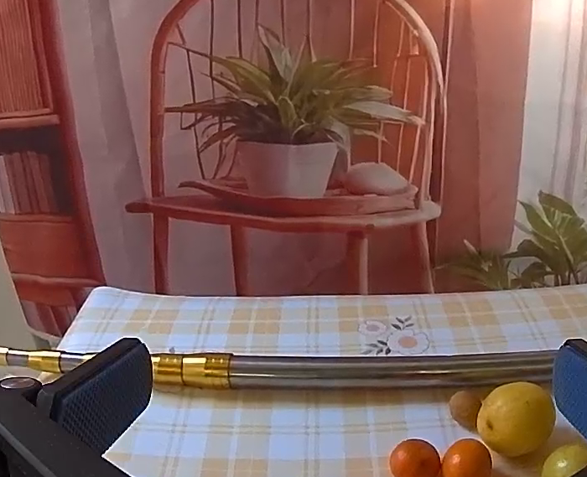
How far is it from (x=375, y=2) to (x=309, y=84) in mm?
141

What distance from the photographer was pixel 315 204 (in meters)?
0.910

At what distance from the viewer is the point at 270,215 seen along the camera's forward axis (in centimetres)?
92.9

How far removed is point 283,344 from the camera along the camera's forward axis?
583 millimetres

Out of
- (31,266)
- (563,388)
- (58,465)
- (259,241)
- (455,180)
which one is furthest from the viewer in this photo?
(31,266)

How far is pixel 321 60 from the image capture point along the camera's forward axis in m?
0.808

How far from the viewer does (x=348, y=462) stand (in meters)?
0.445

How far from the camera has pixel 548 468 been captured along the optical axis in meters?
0.378

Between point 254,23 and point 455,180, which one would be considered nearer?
point 254,23

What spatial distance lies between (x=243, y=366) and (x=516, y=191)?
1.746ft

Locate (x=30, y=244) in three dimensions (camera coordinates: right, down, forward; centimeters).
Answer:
(-44.6, 1.5, 100.3)

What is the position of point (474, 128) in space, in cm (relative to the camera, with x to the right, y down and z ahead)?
(24.6, -14.9, 82.8)

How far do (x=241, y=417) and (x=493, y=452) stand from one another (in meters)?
0.200

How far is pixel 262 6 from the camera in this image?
2.560 feet

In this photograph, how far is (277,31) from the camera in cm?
79.6

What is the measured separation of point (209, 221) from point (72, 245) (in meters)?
0.241

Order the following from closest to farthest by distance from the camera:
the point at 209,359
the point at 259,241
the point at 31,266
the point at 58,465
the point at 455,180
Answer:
the point at 58,465, the point at 209,359, the point at 455,180, the point at 259,241, the point at 31,266

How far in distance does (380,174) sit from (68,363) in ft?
1.689

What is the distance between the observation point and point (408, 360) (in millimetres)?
502

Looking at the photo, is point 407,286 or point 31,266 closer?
point 407,286

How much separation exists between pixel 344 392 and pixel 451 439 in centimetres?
9.9

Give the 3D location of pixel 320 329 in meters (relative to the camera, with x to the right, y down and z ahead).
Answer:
(0.025, 0.088, 0.601)

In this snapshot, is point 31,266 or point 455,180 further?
point 31,266
